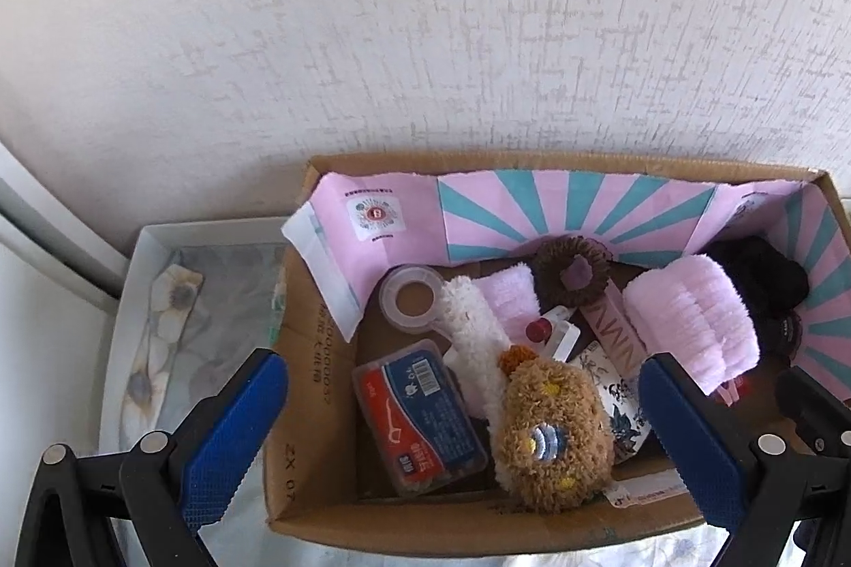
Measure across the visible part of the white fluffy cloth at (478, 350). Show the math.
Real size ≈ 3.0 cm
Opposite edges: (457, 360), (508, 336)
Size in pixels = sqrt((508 - 457)^2 + (360 - 336)^2) = 56 px
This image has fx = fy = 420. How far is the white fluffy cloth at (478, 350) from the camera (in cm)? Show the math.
Distance from the camera = focal length * real size / size in pixels = 420 * 3.0 / 56 = 22.5 cm
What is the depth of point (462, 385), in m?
0.224
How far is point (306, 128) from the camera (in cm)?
21.2
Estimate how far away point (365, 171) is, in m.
0.217
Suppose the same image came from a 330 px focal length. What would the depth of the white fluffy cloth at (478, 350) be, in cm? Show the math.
Distance from the camera = focal length * real size / size in pixels = 330 * 3.0 / 56 = 17.7 cm
